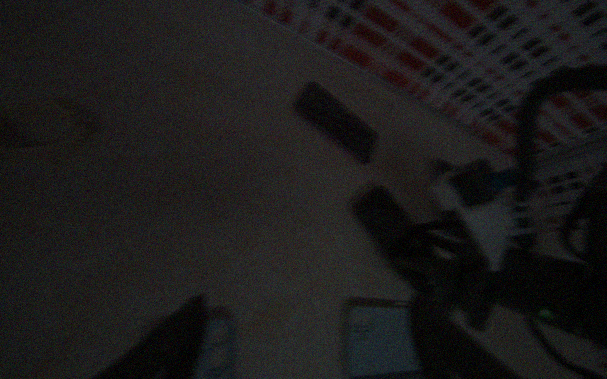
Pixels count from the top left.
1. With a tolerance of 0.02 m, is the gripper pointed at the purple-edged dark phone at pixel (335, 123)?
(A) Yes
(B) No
(B) No
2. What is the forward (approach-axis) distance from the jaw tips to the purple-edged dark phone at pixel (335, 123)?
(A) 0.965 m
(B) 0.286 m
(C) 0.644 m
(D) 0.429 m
(B) 0.286 m
